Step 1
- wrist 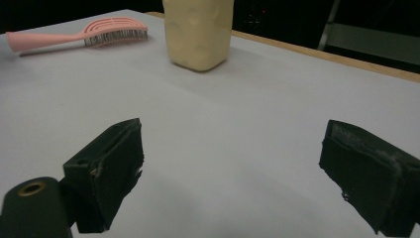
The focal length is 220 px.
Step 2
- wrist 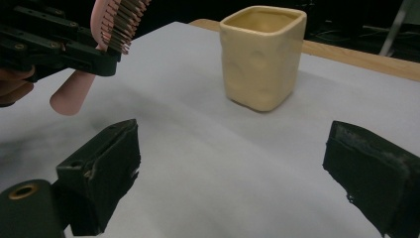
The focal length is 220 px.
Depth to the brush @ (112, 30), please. approx. 17.7 cm
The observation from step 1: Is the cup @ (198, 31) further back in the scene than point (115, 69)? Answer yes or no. no
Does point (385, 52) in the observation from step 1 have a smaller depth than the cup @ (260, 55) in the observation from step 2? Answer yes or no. no
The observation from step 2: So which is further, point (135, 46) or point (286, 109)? point (135, 46)
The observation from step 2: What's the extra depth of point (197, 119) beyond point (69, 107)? approx. 7.5 cm
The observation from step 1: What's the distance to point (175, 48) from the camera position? approx. 32.2 cm
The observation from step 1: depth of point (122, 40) approx. 42.3 cm
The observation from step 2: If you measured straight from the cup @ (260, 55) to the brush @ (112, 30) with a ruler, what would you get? approx. 14.6 cm
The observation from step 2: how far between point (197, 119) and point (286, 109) approx. 12.2 cm
